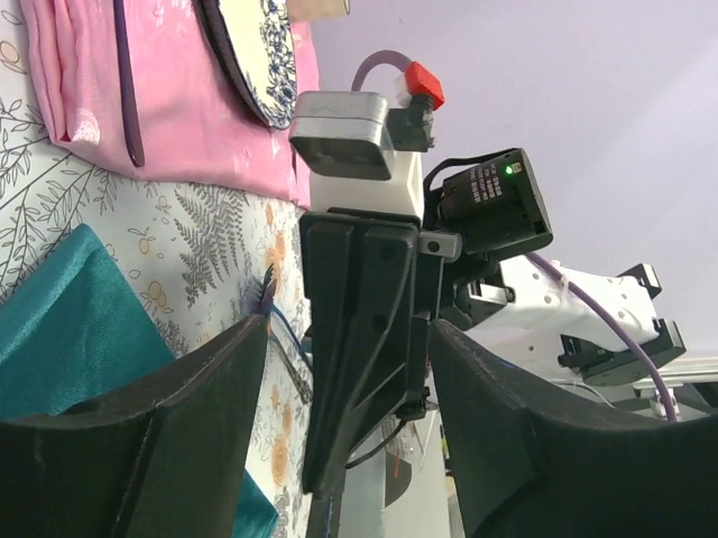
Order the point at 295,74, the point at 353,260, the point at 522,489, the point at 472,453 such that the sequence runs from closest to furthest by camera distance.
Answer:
the point at 522,489 → the point at 472,453 → the point at 353,260 → the point at 295,74

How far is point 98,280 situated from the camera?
0.564 feet

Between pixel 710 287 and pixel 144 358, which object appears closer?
pixel 144 358

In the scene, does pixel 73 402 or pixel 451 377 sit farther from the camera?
pixel 73 402

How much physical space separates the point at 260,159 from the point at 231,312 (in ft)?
0.44

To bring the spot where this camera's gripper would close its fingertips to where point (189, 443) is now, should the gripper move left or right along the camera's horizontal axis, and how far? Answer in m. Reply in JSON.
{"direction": "left", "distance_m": 0.028}

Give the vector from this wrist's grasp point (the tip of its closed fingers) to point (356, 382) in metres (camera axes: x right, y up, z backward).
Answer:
(0.004, -0.032, -0.052)

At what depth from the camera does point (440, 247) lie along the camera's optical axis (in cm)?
21.7

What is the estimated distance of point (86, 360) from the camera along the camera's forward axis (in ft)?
0.56

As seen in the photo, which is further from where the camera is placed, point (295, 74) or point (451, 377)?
point (295, 74)

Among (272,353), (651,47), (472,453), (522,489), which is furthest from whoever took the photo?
(651,47)

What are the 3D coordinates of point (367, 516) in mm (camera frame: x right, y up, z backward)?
(31, -443, -795)

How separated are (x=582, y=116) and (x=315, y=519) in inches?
27.38

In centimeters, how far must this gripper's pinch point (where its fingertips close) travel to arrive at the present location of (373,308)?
5.8

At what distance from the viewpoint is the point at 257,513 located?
29.0 centimetres

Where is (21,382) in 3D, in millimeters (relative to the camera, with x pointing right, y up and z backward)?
(-105, -35, -139)

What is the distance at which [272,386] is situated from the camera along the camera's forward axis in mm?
389

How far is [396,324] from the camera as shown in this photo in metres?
0.23

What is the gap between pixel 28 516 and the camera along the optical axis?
45mm

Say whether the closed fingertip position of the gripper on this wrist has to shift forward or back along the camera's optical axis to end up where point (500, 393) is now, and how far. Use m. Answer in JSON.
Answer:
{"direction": "back", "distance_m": 0.067}

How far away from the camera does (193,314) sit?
26.8cm

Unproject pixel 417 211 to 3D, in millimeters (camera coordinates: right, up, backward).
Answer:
(34, 31, -223)

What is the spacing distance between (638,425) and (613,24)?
0.78 m

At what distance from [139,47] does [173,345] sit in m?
0.16

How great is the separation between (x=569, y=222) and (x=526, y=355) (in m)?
0.37

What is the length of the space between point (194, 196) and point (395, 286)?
0.16 metres

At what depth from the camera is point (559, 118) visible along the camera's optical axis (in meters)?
0.70
